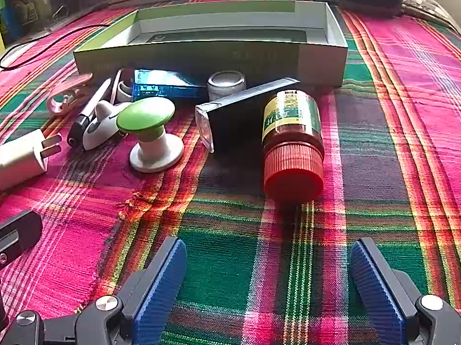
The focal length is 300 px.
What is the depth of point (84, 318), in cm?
6.1
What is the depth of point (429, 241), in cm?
12.7
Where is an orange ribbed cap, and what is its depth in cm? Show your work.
Pixel: (293, 164)
Edge pixels: (293, 142), (293, 204)
Size in pixels = 204 - 142 = 62 px
Real size: about 2.9 cm
Distance from the camera = focal length * real size / size in pixels = 300 * 2.9 / 62 = 14.0 cm
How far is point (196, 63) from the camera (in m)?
0.224
